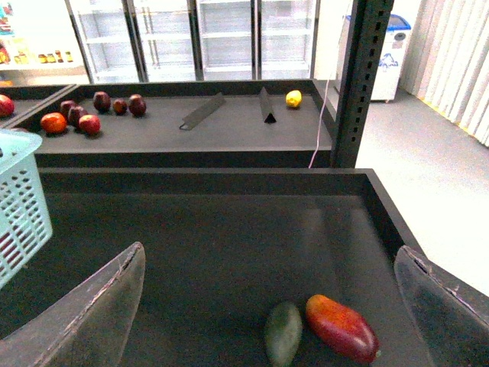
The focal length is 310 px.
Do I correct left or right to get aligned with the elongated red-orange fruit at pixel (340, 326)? right
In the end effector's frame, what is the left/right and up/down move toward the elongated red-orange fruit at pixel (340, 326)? 5.4 inches to the right, then 13.5 inches down
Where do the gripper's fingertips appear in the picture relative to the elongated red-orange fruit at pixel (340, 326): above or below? above
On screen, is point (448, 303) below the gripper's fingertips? yes
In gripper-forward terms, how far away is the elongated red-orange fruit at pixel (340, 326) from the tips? 8.5 inches
